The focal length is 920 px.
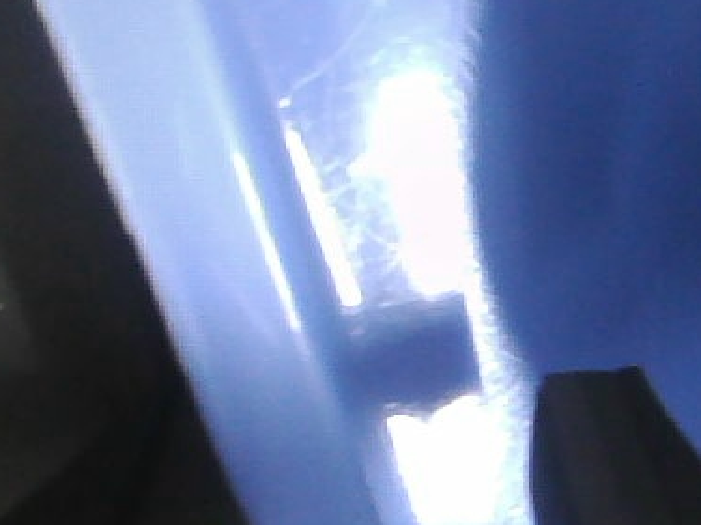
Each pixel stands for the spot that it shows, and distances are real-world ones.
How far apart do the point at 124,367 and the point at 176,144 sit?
0.045 meters

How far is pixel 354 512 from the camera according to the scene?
109 mm

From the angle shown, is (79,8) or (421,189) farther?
(421,189)

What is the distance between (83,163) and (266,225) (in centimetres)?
3.3

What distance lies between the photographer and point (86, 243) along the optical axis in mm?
125

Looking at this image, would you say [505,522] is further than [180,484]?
Yes

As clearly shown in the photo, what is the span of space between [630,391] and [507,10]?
0.060 meters

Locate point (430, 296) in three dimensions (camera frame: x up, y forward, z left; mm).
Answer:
(-5, 138, -12)

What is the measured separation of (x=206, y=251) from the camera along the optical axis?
101 mm

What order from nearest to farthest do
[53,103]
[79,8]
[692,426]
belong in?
[79,8]
[53,103]
[692,426]

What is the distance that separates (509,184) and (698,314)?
0.117 ft

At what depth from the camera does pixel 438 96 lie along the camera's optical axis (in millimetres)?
135

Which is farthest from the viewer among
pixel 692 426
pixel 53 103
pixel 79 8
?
pixel 692 426

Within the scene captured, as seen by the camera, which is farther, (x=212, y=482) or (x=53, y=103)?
(x=53, y=103)

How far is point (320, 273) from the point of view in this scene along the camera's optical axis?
12.8cm

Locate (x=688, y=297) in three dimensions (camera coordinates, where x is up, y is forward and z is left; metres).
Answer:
(-0.006, 0.139, -0.052)

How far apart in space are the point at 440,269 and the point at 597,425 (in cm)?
4.8

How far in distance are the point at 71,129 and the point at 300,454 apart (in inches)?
2.01

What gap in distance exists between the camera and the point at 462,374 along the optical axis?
0.464 ft

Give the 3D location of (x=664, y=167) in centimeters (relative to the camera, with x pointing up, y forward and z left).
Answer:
(1.4, 13.4, -4.7)

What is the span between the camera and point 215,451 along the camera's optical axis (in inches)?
4.03

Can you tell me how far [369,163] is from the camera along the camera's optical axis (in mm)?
132

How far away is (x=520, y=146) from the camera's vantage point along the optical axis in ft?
0.441
